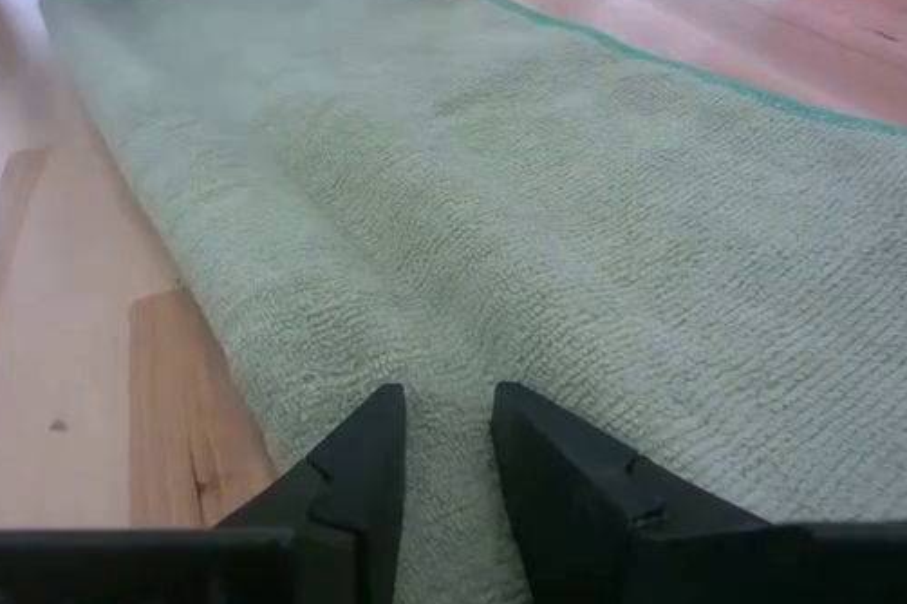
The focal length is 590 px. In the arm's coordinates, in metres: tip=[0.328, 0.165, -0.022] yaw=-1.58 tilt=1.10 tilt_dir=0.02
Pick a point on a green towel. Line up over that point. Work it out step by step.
Green towel: pixel (470, 201)
Where the gripper would land: (451, 415)
Gap right in the image: about 0.008 m
Gap up in the image: about 0.062 m
Image right, in the arm's axes = (cos(yaw), sin(yaw)) = (cos(-1.58), sin(-1.58)) = (-0.009, -1.000)
Image up, in the arm's axes = (-sin(yaw), cos(yaw)) = (1.000, -0.009)
Move = gap right * image right + gap up * image up = 0.008 * (-0.009, -1.000) + 0.062 * (1.000, -0.009) = (0.062, -0.009) m
Goal = tip + move = (0.328, 0.165) + (0.062, -0.009) = (0.390, 0.156) m
Length of the move = sqrt(0.062^2 + (-0.009)^2) = 0.063 m
Lined up already (within 0.02 m)? 0.063 >= 0.02, so no
